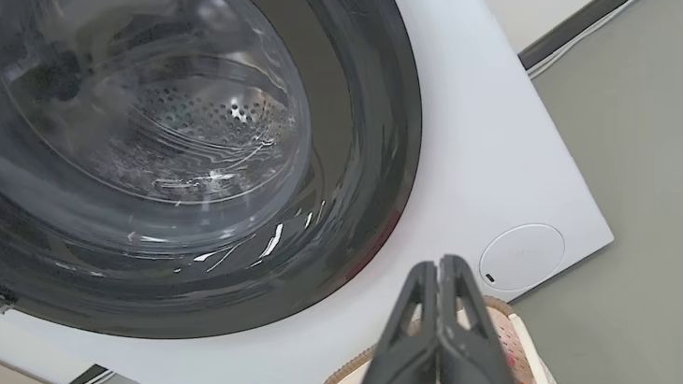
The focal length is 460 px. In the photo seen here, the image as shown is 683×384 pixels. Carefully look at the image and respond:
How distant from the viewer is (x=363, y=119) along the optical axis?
1.290 ft

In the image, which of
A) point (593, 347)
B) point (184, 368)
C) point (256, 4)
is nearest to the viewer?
point (256, 4)

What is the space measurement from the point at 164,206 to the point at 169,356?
0.20 meters

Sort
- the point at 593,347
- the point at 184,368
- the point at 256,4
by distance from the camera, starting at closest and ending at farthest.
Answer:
the point at 256,4 → the point at 593,347 → the point at 184,368

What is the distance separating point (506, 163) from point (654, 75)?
1.362 ft

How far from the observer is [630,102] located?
24.99 inches

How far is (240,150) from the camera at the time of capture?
0.47 metres

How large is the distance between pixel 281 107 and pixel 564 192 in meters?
0.29

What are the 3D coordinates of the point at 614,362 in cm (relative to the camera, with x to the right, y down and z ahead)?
(28.1, 17.9, 43.0)

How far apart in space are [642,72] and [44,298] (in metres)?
0.83

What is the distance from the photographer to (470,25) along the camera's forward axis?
36.1cm

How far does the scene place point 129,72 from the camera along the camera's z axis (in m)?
0.44

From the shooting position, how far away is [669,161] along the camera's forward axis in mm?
522

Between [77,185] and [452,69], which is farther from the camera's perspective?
[77,185]

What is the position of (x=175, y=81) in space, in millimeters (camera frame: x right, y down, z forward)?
(-145, -98, 441)

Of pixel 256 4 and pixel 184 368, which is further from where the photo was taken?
pixel 184 368

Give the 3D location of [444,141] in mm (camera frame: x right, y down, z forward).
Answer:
(96, -47, 417)

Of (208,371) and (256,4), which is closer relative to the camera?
(256,4)

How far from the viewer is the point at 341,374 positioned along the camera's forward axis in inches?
20.84

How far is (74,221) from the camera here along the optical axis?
1.635 ft

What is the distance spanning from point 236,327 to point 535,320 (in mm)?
348

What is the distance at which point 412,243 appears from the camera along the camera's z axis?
48.2 centimetres

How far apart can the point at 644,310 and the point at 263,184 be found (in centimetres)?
41.9
